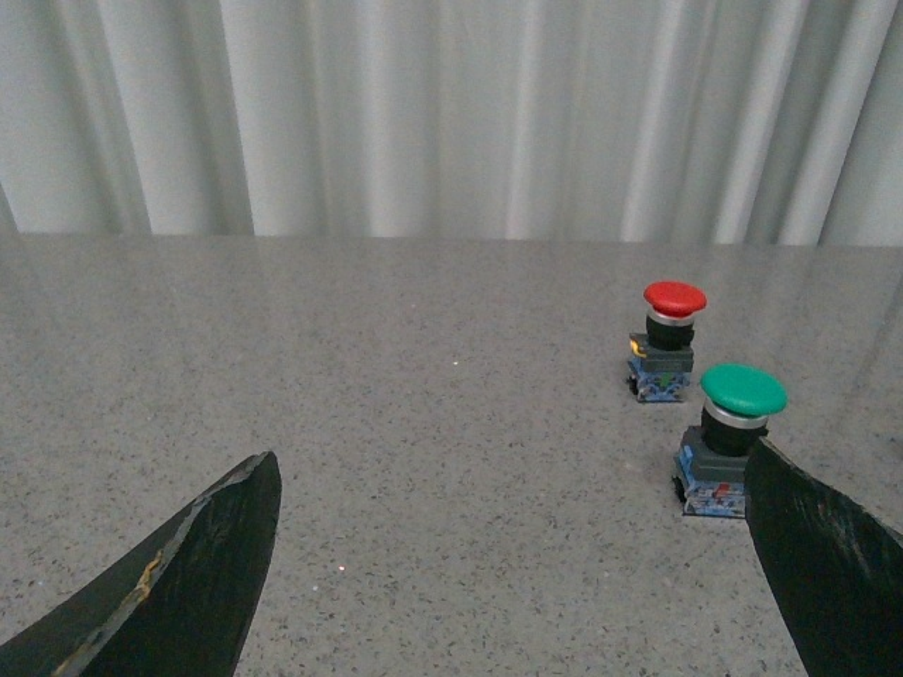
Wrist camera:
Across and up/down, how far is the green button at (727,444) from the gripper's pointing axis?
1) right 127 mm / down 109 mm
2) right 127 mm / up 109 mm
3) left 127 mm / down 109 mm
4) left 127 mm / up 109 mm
1) right 127 mm / down 109 mm
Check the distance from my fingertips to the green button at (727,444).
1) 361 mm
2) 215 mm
2) 215 mm
